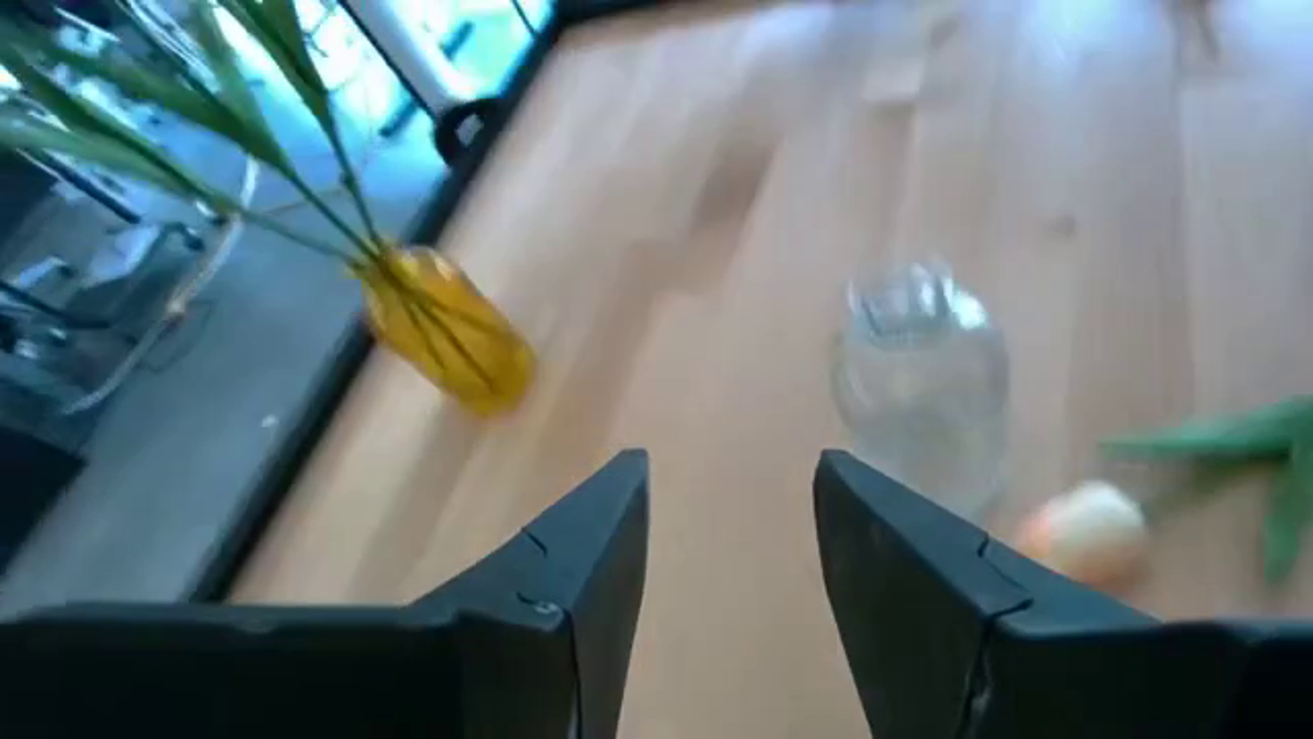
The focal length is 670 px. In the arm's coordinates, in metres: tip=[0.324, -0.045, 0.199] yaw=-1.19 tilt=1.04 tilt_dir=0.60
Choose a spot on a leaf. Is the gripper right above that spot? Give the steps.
Leaf: at (1256, 434)
Going straight down, the gripper lands at: (876, 729)
Error right in the image ≈ 0.176 m
Error up in the image ≈ 0.098 m
Image right, in the arm's axes = (cos(yaw), sin(yaw)) = (cos(-1.19), sin(-1.19)) = (0.372, -0.928)
Image up, in the arm's axes = (-sin(yaw), cos(yaw)) = (0.928, 0.372)
Move = error right * image right + error up * image up = 0.176 * (0.372, -0.928) + 0.098 * (0.928, 0.372) = (0.156, -0.127) m
Target = tip + move = (0.324, -0.045) + (0.156, -0.127) = (0.480, -0.172) m
Length of the move = sqrt(0.156^2 + (-0.127)^2) = 0.201 m
Lined up (within 0.02 m)? 0.201 >= 0.02, so no
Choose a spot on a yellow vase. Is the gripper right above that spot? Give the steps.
Yellow vase: at (435, 319)
Going straight down, the gripper lands at: (876, 729)
Error right in the image ≈ -0.200 m
Error up in the image ≈ 0.213 m
Image right, in the arm's axes = (cos(yaw), sin(yaw)) = (cos(-1.19), sin(-1.19)) = (0.372, -0.928)
Image up, in the arm's axes = (-sin(yaw), cos(yaw)) = (0.928, 0.372)
Move = error right * image right + error up * image up = -0.200 * (0.372, -0.928) + 0.213 * (0.928, 0.372) = (0.123, 0.265) m
Target = tip + move = (0.324, -0.045) + (0.123, 0.265) = (0.447, 0.220) m
Length of the move = sqrt(0.123^2 + 0.265^2) = 0.292 m
Lined up (within 0.02 m)? 0.292 >= 0.02, so no
